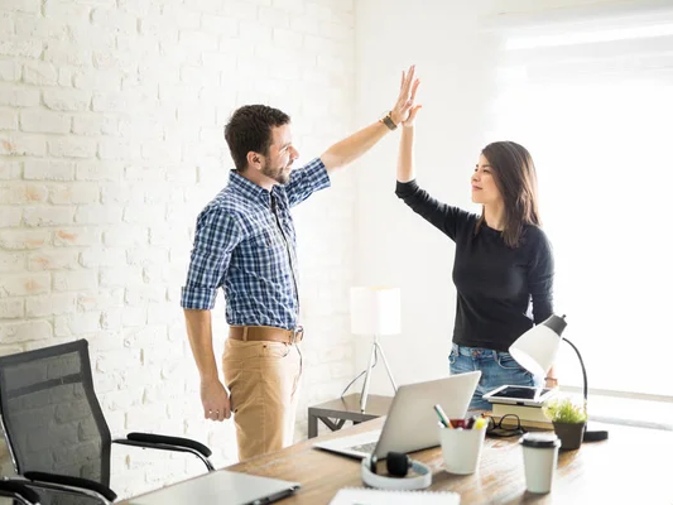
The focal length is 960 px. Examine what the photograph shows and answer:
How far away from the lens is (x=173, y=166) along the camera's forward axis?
3.94 meters

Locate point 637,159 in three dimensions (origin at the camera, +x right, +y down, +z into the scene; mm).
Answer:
(1337, -413, 4280)

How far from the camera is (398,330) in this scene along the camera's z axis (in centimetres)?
451

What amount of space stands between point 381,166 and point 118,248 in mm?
1744

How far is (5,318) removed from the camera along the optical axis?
3.27 m

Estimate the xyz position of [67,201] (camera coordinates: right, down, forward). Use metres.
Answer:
(-0.98, -0.19, 3.46)

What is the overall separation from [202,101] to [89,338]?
1146mm

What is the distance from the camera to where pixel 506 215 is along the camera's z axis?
3.30 meters

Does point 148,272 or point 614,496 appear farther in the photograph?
point 148,272

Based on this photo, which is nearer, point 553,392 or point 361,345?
point 553,392

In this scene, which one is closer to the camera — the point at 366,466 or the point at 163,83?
the point at 366,466

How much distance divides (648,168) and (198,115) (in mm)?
1984

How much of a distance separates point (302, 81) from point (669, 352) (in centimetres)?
211

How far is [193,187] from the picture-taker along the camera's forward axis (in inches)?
159

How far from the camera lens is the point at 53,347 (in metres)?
2.99

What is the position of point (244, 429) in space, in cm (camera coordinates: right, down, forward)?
(-31, 59, 318)

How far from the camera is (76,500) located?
2938 mm

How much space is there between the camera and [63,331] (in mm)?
3468

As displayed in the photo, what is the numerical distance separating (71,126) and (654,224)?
8.24ft

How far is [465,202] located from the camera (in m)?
4.69

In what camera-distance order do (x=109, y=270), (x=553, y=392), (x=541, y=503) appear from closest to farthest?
(x=541, y=503)
(x=553, y=392)
(x=109, y=270)

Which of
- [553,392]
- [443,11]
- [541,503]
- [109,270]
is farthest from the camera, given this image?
[443,11]

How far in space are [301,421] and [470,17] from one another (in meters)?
2.15
